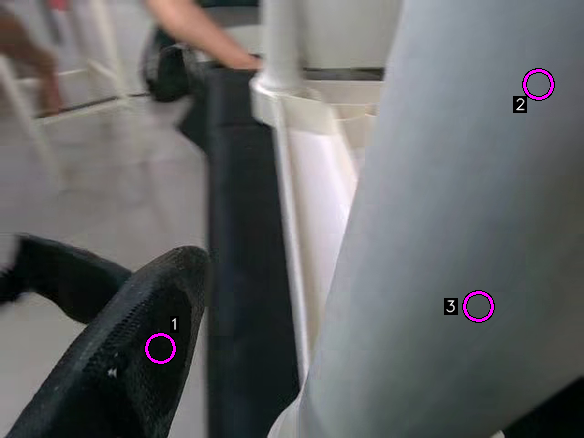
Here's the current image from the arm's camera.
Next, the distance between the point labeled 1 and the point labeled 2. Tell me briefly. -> Looks like 73 millimetres.
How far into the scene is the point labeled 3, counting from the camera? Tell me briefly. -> Approximately 54 millimetres.
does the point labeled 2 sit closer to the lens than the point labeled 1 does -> Yes.
